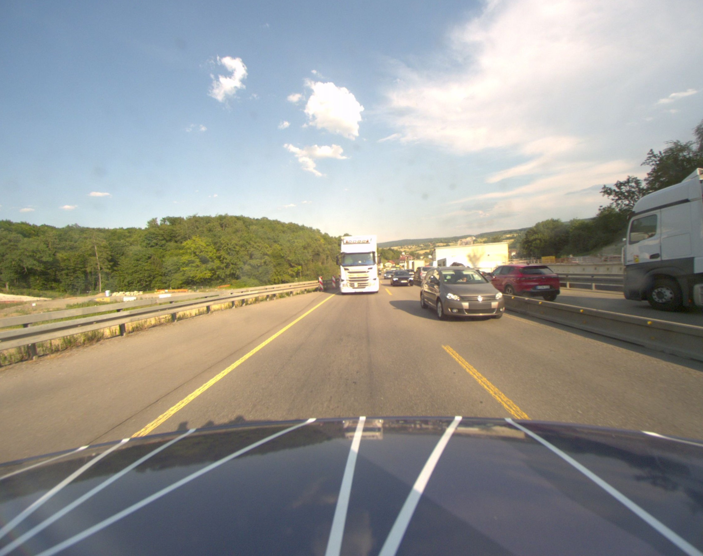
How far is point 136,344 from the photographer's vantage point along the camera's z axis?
7.26 meters

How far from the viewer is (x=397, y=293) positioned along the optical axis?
1874 cm

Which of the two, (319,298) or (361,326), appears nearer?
(361,326)

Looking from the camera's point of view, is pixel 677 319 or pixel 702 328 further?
pixel 677 319

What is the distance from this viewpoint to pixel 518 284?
10812 mm

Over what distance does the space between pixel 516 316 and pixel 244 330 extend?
8.50m

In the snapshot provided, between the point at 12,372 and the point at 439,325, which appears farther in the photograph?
the point at 439,325

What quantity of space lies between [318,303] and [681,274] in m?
13.1

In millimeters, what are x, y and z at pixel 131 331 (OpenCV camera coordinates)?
(-6519, 1566, 8705)

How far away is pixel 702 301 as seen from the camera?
7078 mm

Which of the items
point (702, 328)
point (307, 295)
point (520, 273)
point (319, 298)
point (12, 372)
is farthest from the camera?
point (307, 295)

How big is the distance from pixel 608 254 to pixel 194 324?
8054cm

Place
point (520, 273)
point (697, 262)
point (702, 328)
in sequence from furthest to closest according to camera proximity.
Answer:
point (520, 273) → point (697, 262) → point (702, 328)

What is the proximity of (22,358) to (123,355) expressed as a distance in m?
1.47

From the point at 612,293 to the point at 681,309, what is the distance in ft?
24.3

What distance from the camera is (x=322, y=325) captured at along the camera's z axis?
8.75 meters

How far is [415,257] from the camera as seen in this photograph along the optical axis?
61.9 metres

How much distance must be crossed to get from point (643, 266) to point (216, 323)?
1405 cm

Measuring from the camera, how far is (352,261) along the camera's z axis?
19118 millimetres

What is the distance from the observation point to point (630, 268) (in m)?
9.27

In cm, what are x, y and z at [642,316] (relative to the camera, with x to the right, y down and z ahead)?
(857, 113, 801)

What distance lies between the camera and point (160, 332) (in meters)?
8.67

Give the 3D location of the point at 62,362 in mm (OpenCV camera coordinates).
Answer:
(-5743, 1677, 5902)
